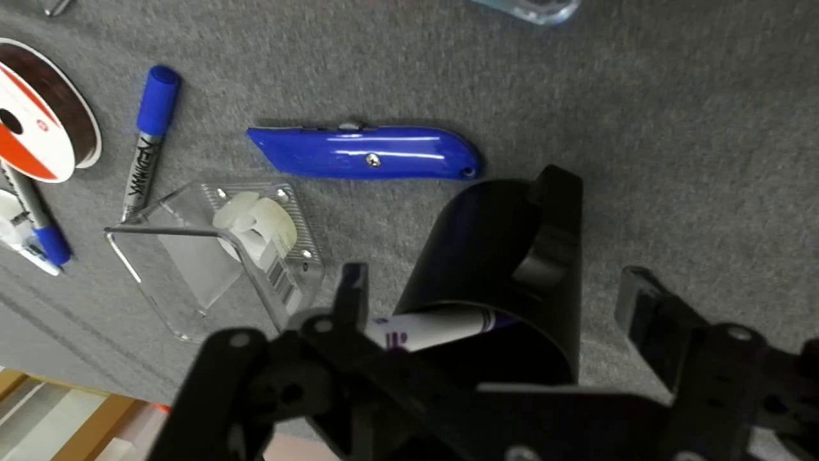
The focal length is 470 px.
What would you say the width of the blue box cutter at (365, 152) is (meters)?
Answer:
0.031 m
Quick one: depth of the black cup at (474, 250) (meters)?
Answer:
0.206 m
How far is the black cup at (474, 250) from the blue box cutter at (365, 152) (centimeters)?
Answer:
9.2 cm
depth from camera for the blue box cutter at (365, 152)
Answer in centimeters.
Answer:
26.0 cm
